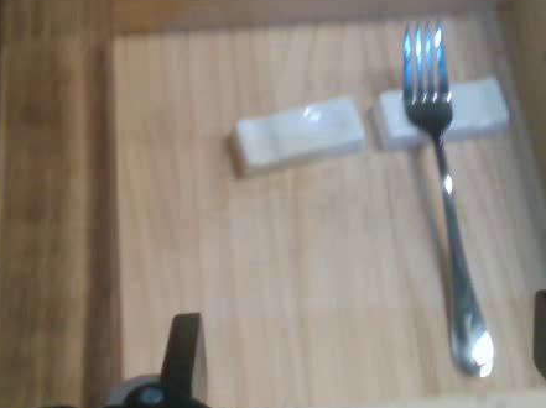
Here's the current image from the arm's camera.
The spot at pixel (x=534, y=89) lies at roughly 47.5 cm from the camera.
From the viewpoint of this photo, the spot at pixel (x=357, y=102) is 48.0 cm away.
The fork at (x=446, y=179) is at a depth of 45.1 cm.
